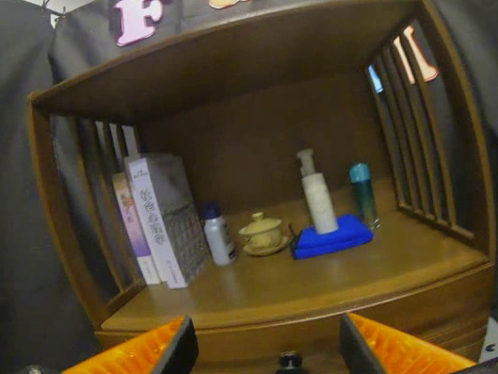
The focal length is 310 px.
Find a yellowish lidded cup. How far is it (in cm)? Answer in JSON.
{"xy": [263, 235], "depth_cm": 54.0}
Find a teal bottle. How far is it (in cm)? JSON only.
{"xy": [363, 194], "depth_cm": 54.2}
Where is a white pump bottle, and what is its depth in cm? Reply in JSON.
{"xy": [318, 192], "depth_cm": 56.2}
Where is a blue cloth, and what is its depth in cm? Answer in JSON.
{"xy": [332, 237], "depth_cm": 50.8}
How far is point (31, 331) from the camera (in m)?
0.634
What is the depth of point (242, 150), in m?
0.653
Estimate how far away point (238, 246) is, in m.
0.648
